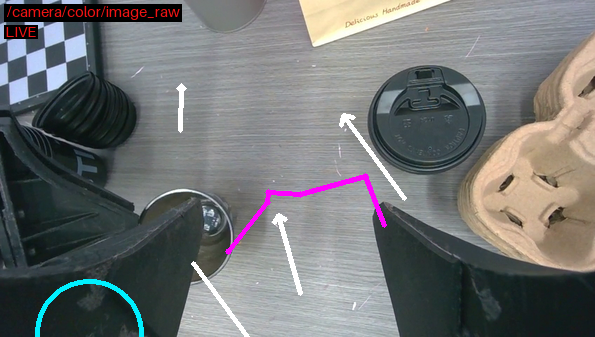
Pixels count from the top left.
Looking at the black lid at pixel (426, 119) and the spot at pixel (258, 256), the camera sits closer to the black lid at pixel (426, 119).
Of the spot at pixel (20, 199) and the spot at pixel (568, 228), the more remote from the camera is the spot at pixel (568, 228).
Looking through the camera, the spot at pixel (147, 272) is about 9.3 centimetres away.
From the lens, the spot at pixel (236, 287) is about 35.7 centimetres away.
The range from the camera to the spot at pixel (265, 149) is 37.2 centimetres.
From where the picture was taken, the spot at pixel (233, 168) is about 37.9 centimetres away.
